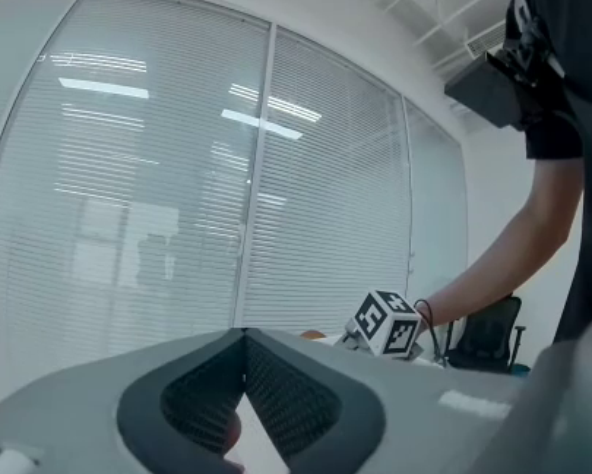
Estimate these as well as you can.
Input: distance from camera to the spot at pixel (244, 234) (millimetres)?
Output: 865 mm
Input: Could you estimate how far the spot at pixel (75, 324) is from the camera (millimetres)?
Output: 529 mm
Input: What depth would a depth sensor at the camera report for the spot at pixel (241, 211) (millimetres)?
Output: 865 mm
